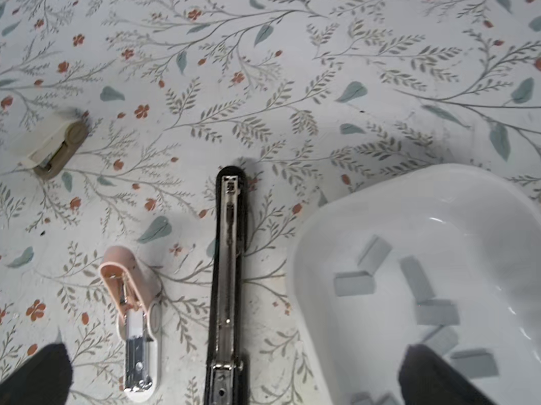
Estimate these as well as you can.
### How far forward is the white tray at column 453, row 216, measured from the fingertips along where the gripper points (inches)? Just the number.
6.2

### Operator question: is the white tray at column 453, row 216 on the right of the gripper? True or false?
true

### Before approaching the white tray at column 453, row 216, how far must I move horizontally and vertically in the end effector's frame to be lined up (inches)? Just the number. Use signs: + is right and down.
[6.7, 2.4]

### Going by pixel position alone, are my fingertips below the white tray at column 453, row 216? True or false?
true

